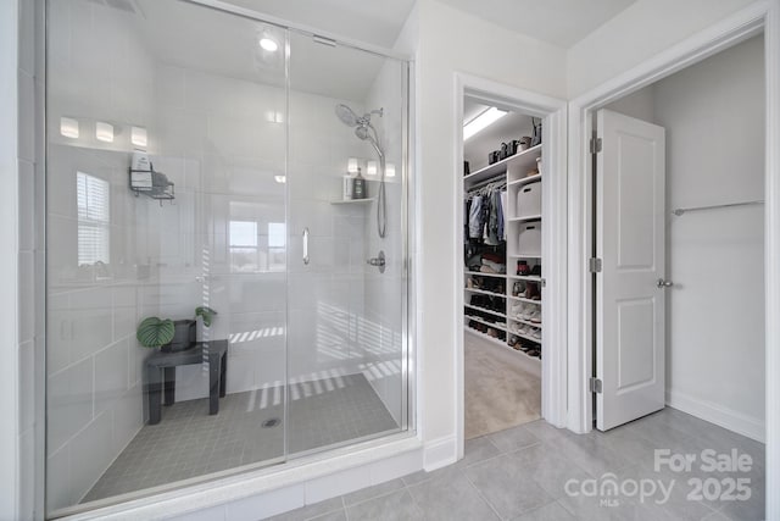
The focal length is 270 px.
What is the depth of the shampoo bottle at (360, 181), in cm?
209.2
